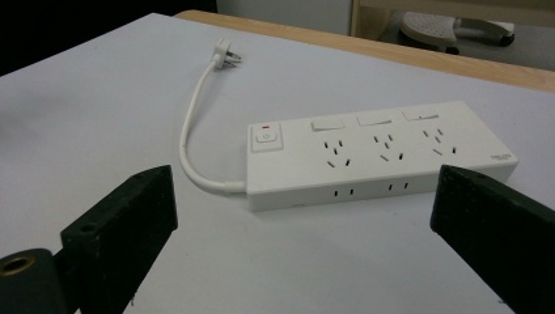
Operator: If the power strip located at [380, 153] were dragged vertically to the bottom of the photo, would the bottom-left quarter contain it?
Robot: no
Operator: Suppose the plug located at [223, 54] got nudged directly away from the power strip located at [380, 153]. Would it move to the right or left in the image?
Robot: left
